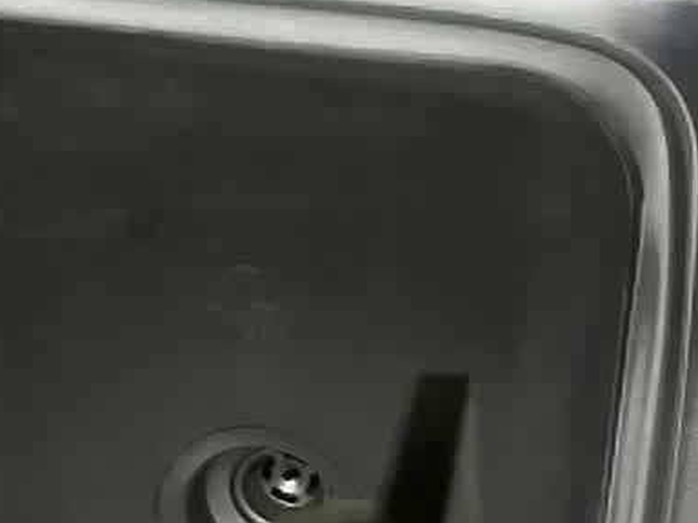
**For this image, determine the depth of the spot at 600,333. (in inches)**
It's about 20.1 inches away.

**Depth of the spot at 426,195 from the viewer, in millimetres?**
I'd estimate 610 millimetres.

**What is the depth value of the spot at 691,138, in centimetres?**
Looks like 44.4 centimetres.

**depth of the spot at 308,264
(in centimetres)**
The depth is 64.1 centimetres.

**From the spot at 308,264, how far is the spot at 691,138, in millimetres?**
Approximately 242 millimetres.

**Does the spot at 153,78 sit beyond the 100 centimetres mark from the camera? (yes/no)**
No

